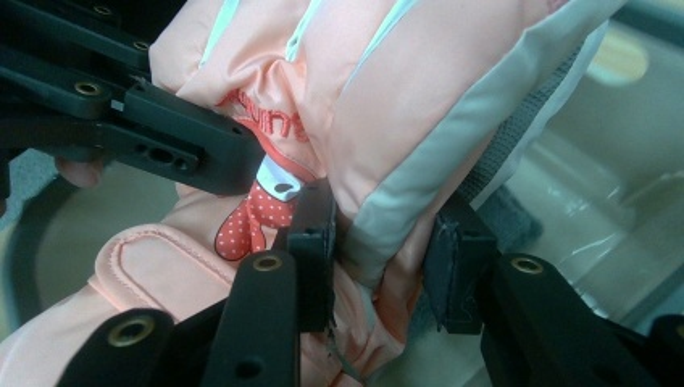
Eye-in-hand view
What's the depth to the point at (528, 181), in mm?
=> 196
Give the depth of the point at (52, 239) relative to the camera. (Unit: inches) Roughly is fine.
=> 7
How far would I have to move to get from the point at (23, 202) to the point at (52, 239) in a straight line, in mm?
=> 21
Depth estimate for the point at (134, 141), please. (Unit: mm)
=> 90
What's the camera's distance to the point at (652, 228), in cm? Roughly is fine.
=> 17
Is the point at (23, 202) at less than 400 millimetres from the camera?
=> yes
